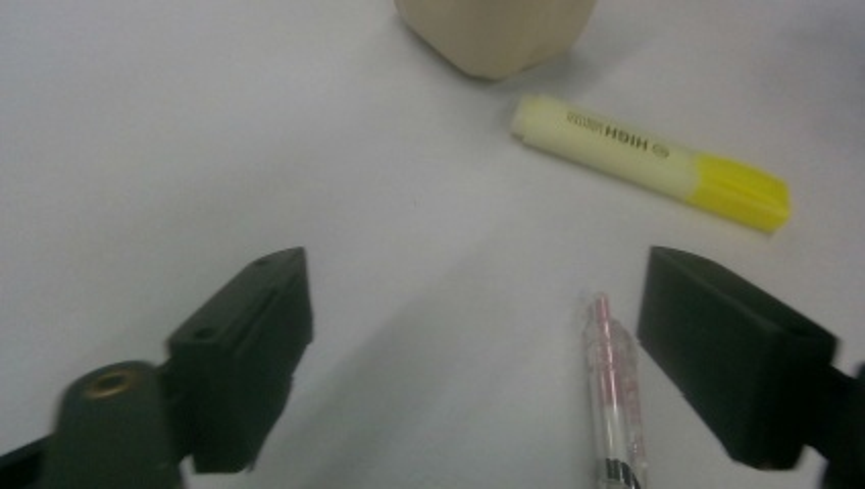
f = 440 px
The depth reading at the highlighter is 19 centimeters.
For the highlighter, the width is 2 centimeters.
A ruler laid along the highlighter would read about 12 centimeters.
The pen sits 15 centimeters from the camera.
